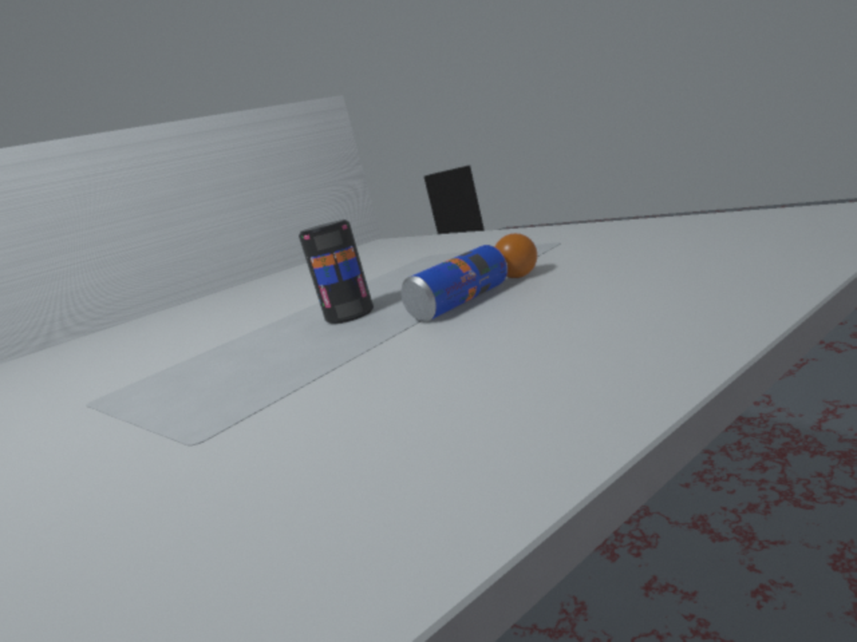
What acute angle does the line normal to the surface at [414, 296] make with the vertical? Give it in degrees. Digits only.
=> 90
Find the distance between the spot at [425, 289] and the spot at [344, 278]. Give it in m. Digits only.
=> 0.139
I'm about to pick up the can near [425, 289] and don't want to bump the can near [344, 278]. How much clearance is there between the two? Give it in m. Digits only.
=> 0.090
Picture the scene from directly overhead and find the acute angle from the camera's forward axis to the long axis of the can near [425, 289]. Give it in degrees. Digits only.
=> 50
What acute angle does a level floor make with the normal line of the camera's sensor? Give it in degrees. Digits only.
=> 16
